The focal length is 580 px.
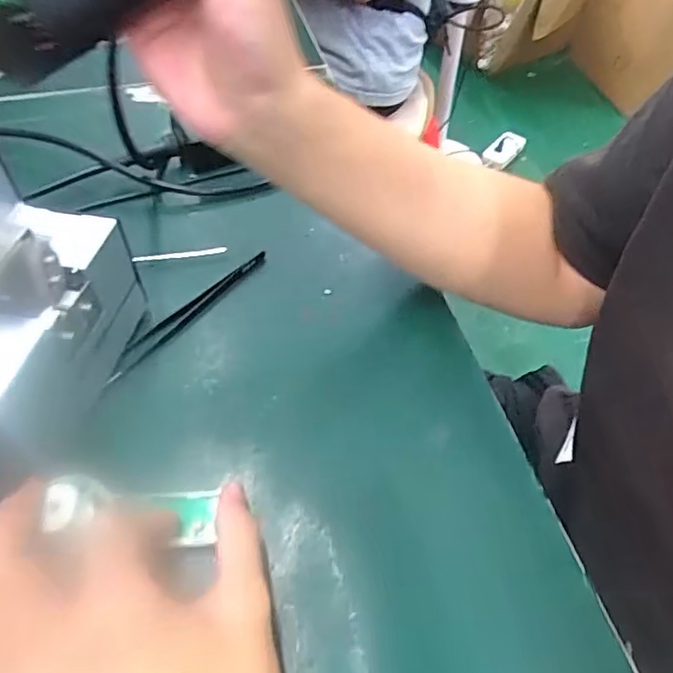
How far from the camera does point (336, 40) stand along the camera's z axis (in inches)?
31.40

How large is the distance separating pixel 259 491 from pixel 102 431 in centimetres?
9.9

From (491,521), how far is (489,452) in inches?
1.50

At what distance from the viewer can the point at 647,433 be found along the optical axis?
32.7cm

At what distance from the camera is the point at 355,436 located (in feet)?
1.116

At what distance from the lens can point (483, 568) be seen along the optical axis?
0.297 meters

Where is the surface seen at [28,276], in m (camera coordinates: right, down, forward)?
(-0.148, -0.030, 0.286)

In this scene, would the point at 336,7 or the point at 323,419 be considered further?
the point at 336,7

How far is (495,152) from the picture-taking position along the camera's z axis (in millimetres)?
1624

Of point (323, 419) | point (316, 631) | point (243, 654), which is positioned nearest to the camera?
point (243, 654)

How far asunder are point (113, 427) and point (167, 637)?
5.60 inches

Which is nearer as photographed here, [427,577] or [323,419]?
[427,577]

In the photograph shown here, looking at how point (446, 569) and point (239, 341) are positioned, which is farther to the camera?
point (239, 341)

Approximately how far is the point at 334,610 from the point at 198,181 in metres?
0.322

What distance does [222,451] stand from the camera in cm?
33.2

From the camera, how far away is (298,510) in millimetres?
314

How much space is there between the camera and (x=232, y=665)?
0.238 metres

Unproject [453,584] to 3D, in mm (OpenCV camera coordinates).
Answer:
(57, 118, 293)

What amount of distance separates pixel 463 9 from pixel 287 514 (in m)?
1.264

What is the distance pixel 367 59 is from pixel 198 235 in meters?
0.553

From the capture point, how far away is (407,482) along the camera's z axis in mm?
322

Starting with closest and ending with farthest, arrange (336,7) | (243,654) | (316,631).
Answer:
(243,654) < (316,631) < (336,7)

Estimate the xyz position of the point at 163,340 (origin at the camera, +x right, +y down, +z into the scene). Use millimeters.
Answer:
(-108, 1, 373)
